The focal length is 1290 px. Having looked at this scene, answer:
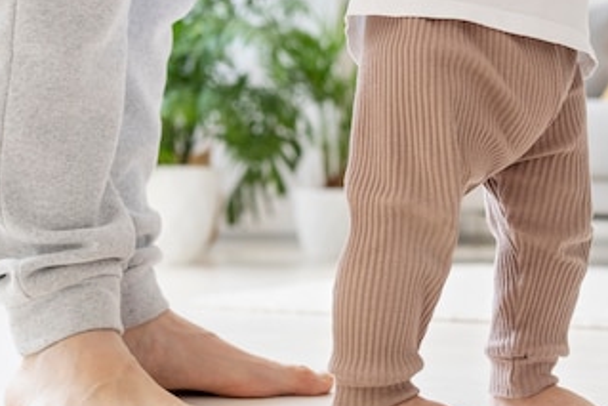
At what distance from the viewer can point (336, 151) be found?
4.33 metres

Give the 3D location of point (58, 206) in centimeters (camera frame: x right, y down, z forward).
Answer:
(-21, 0, 108)

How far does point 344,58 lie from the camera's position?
15.0ft

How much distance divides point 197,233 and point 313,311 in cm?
143

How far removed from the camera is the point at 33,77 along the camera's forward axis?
1062 mm

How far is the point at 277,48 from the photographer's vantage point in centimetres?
387

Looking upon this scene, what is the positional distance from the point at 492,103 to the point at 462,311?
3.81ft

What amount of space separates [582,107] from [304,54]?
2.83m

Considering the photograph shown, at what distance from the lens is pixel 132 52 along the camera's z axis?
126 centimetres

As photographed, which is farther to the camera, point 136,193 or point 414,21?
point 136,193

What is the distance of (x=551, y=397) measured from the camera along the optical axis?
1.14 meters

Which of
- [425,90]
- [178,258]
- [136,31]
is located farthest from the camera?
[178,258]

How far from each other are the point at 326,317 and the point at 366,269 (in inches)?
46.4

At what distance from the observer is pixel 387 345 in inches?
40.1

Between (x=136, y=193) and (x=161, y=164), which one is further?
(x=161, y=164)

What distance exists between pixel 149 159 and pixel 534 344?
0.42m

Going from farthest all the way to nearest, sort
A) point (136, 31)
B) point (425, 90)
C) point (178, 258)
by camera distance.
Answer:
point (178, 258) → point (136, 31) → point (425, 90)

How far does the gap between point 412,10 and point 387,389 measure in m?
0.30

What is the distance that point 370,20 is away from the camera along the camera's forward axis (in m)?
1.07

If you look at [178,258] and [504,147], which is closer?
[504,147]

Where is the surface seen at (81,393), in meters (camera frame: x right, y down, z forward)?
(-0.18, 0.15, 1.05)

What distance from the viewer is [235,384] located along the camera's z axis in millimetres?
1281

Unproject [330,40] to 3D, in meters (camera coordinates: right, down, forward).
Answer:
(0.08, -0.51, 4.08)
